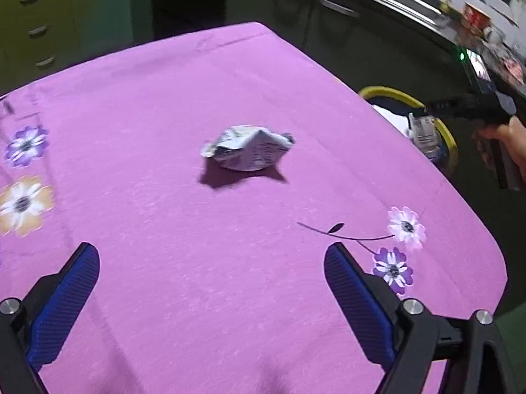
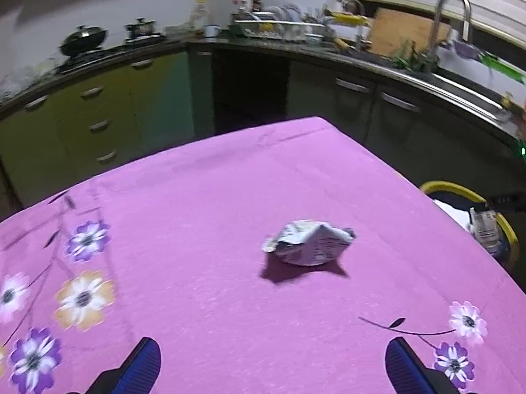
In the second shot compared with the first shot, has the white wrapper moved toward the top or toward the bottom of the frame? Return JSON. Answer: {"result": "toward the bottom"}
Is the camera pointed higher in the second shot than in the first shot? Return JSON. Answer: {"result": "yes"}
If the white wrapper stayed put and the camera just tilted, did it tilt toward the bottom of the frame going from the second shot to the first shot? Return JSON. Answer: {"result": "yes"}
